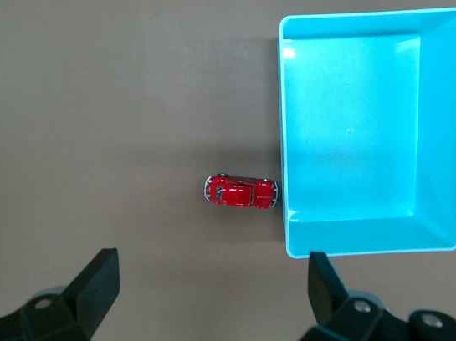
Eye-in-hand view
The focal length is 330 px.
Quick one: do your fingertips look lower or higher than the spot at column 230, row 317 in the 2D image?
Higher
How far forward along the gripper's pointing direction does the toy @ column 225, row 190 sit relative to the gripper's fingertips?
32.4 centimeters
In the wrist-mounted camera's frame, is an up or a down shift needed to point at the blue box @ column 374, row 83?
Up
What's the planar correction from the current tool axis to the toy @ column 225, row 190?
Left: 0.5 centimeters, down: 5.2 centimeters
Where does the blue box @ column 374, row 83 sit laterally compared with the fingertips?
Right: 22.8 centimeters
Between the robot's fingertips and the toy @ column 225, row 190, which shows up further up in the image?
The toy @ column 225, row 190
